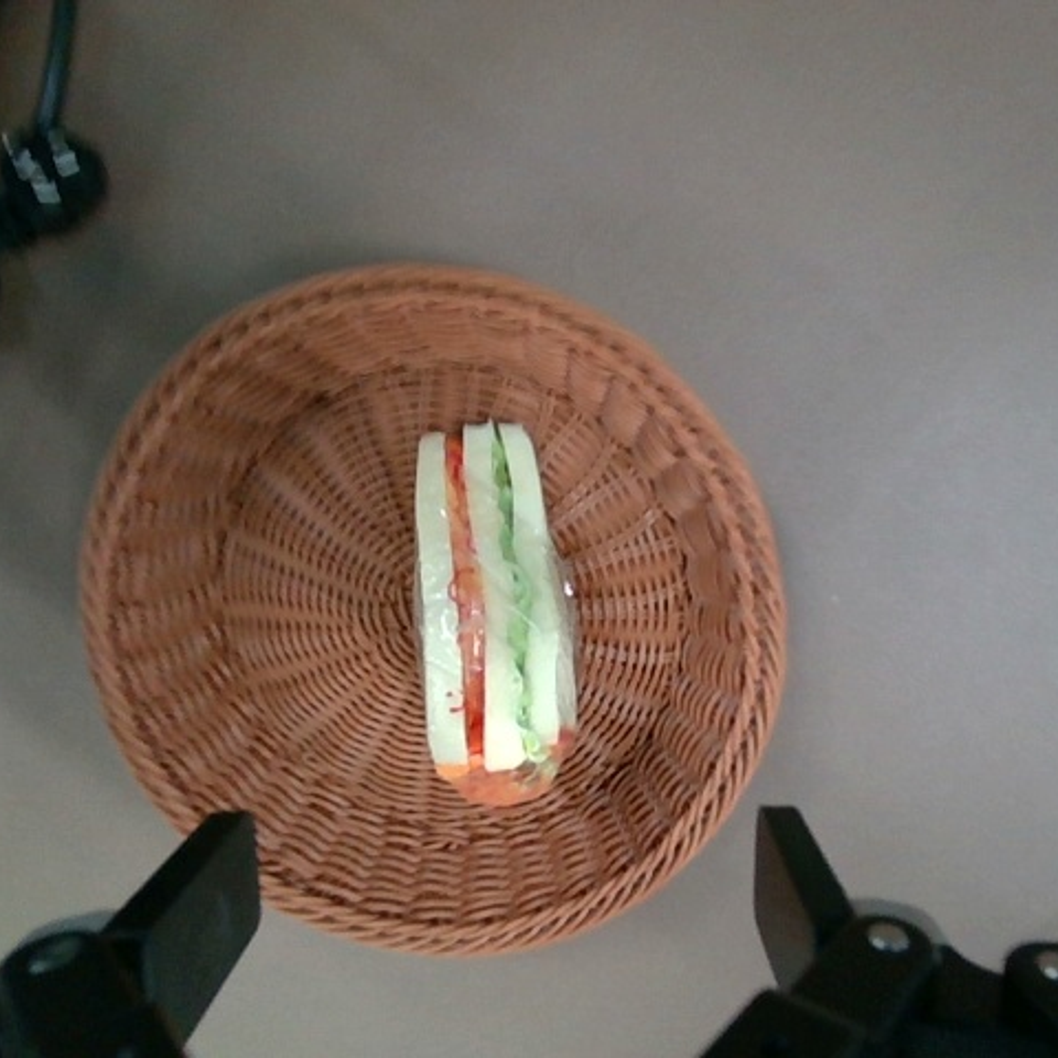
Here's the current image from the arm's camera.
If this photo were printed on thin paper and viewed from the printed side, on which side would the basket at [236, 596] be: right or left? left
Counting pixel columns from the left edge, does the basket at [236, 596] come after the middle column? no
